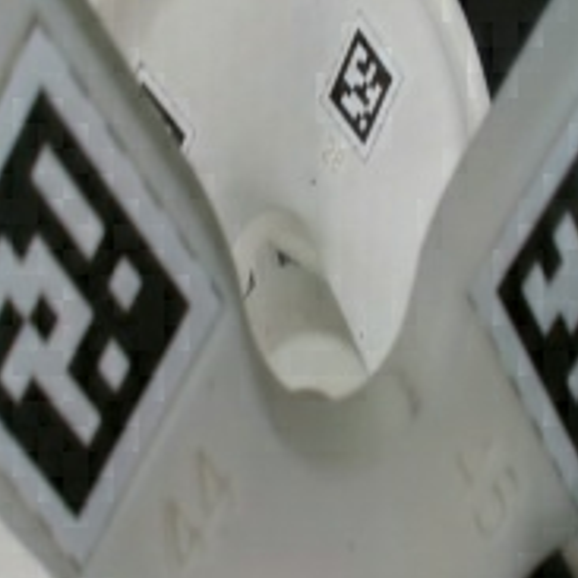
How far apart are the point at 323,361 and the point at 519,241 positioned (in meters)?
0.08

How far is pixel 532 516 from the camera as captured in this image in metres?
0.07

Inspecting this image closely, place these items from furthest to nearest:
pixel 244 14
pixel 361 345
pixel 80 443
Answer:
pixel 361 345
pixel 244 14
pixel 80 443

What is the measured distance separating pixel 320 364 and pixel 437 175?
0.11 metres

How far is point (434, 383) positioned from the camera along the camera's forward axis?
6.4cm

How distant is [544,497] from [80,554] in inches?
2.40

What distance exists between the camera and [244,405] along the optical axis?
0.06 m

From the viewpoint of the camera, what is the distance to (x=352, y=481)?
0.07m

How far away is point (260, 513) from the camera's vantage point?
2.53 inches

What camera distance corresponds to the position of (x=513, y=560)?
0.230ft

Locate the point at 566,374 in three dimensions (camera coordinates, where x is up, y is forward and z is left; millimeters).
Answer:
(-6, 65, -36)

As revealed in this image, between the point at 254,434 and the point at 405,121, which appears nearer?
the point at 254,434

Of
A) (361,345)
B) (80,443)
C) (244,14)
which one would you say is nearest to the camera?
(80,443)

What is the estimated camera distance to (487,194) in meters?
0.06

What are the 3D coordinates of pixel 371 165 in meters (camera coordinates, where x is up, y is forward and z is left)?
(0.031, 0.221, -0.036)

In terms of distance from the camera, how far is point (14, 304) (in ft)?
0.18

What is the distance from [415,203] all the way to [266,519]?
17.6 cm

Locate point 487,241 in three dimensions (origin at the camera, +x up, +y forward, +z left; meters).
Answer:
(0.003, 0.061, -0.024)

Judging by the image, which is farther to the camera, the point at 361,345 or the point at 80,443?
the point at 361,345

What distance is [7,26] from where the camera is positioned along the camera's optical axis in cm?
5.0

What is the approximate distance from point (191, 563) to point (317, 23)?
0.17 m

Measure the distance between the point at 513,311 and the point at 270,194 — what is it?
160mm

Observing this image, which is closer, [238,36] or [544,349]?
[544,349]
